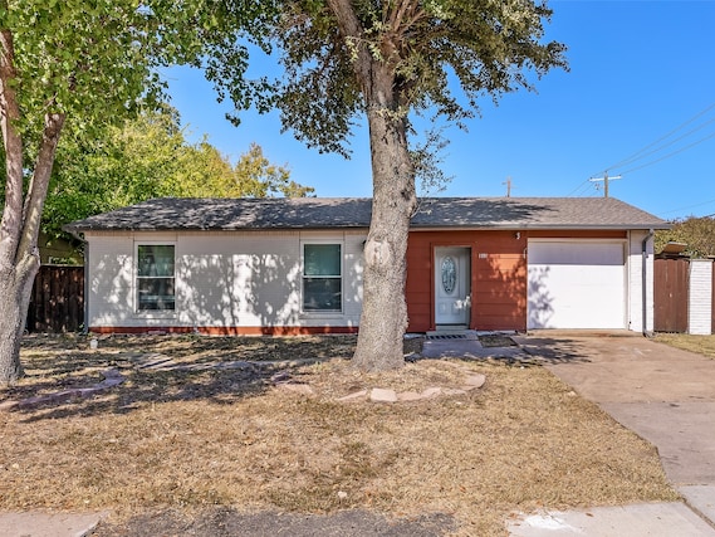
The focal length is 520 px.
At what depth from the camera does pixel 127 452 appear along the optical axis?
4.21 m

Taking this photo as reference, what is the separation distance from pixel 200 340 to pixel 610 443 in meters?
8.87

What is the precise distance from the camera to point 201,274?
12.2 m

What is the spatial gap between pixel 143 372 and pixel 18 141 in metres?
3.48

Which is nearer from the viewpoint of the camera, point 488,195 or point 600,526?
point 600,526

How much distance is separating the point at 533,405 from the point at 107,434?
428cm

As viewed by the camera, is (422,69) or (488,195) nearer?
(422,69)

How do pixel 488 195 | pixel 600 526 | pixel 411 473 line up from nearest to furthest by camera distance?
pixel 600 526 < pixel 411 473 < pixel 488 195

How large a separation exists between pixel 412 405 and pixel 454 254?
7.37 meters

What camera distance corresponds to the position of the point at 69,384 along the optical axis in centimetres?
662

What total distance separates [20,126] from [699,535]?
24.1 feet

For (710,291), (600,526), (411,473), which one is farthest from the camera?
(710,291)

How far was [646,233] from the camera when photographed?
11.7 m

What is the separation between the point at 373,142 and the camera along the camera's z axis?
23.2 ft

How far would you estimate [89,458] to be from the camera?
4071 mm

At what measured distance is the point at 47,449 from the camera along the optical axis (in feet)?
14.0

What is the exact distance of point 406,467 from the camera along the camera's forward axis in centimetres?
390

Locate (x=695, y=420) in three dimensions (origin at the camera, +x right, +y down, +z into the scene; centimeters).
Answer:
(333, 150, 510)

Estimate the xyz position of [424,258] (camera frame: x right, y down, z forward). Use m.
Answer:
(1.56, -0.24, 12.13)

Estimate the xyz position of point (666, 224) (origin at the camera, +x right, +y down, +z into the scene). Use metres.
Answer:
(6.64, -0.94, 11.13)

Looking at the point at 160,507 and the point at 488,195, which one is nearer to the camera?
the point at 160,507

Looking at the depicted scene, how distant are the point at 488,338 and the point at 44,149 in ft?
28.5

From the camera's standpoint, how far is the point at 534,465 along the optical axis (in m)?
3.89
